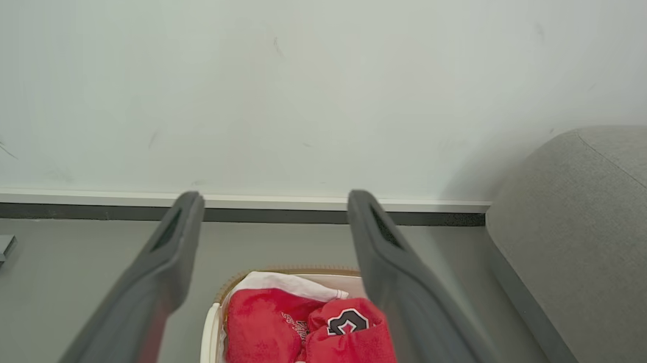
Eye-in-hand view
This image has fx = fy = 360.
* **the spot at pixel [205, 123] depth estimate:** 60.9 cm
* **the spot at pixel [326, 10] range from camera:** 53.9 cm
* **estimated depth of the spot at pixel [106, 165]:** 61.5 cm
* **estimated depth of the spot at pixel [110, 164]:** 61.7 cm
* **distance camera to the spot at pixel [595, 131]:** 60.5 cm
